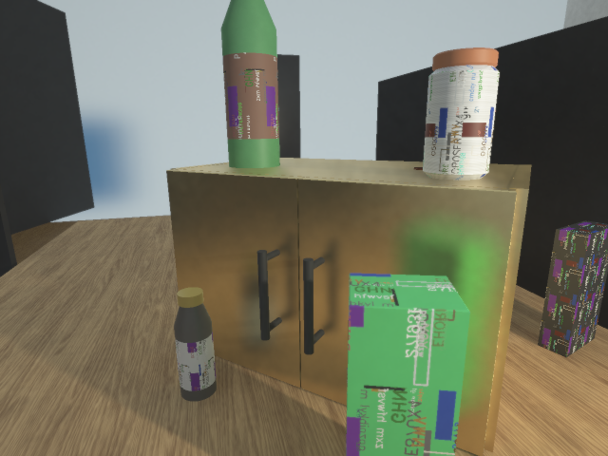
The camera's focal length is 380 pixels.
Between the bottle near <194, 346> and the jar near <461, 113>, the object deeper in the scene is the bottle.
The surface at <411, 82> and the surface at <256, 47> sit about 101 centimetres from each other.
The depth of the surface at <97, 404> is 46 centimetres.
